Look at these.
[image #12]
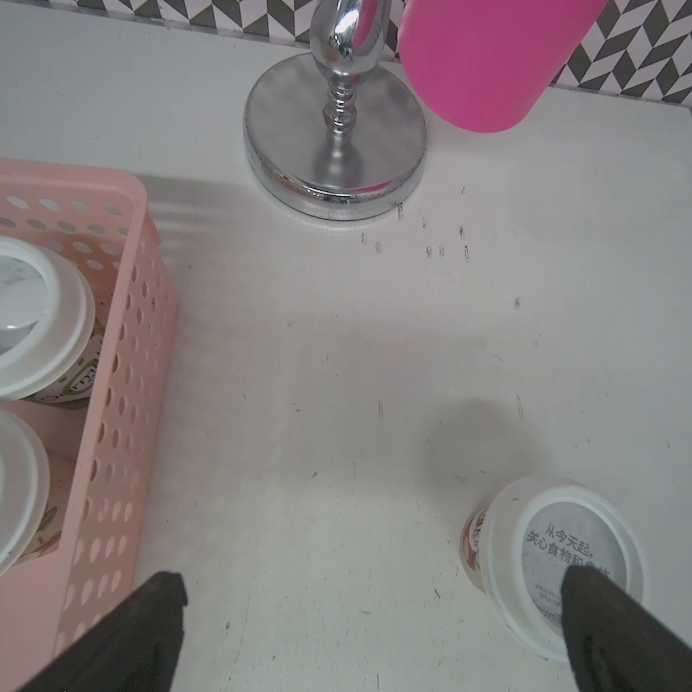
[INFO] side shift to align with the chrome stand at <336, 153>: 1.2 centimetres to the left
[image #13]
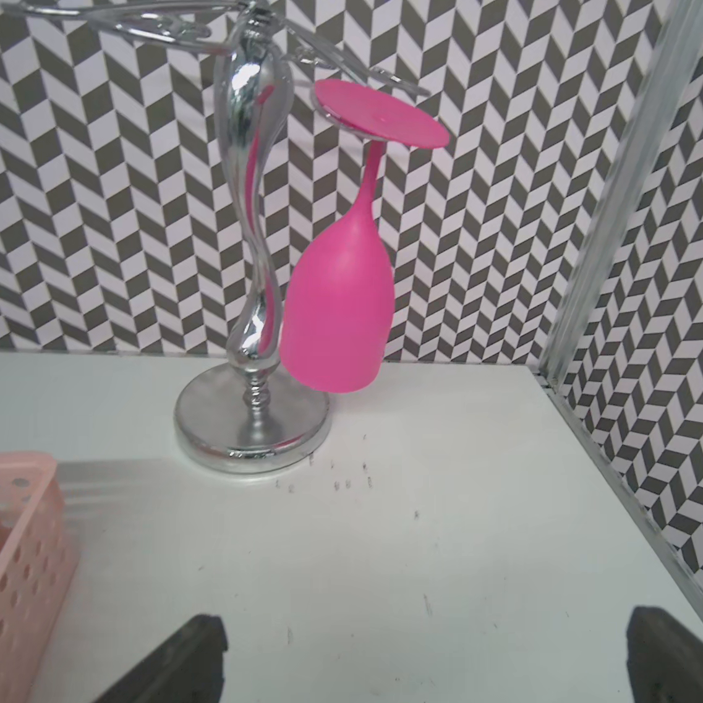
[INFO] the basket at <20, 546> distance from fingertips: 23.0 centimetres
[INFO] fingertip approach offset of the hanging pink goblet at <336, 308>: 20.7 centimetres
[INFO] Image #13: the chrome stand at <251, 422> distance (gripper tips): 33.5 centimetres
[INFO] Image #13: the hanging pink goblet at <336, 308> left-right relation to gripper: Left
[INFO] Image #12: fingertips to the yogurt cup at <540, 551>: 12.5 centimetres
